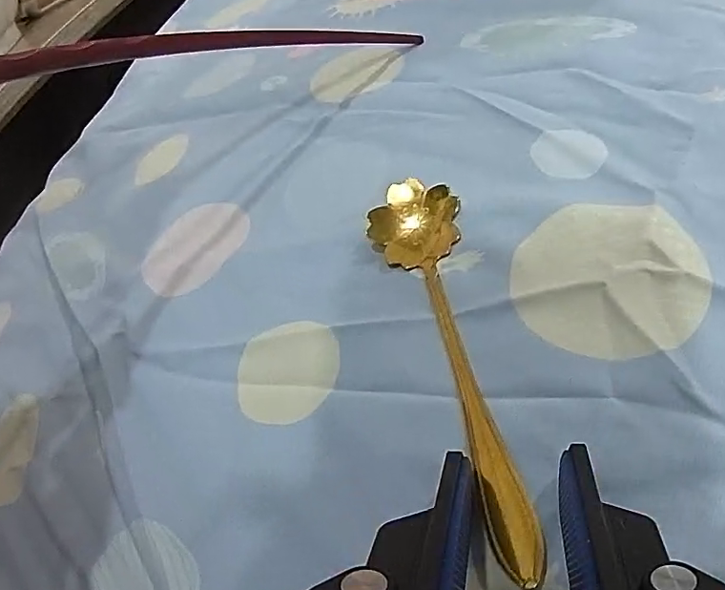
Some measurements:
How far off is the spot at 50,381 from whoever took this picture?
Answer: The depth is 8.4 inches.
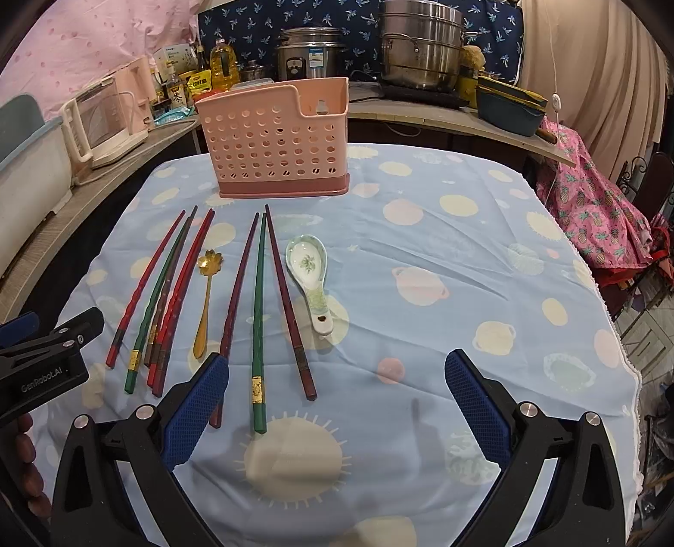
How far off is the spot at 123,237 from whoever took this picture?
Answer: The depth is 11.8 inches.
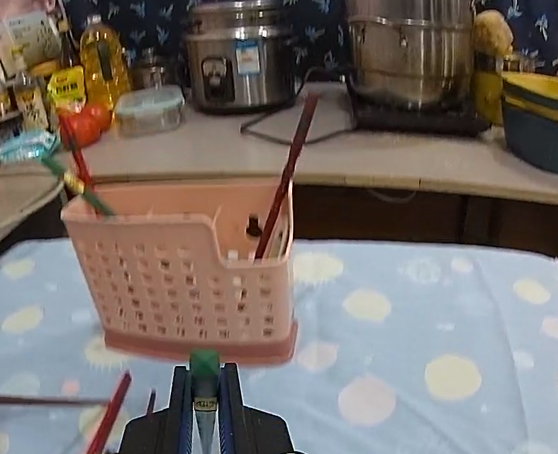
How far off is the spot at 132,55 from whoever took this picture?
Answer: The depth is 48.6 inches.
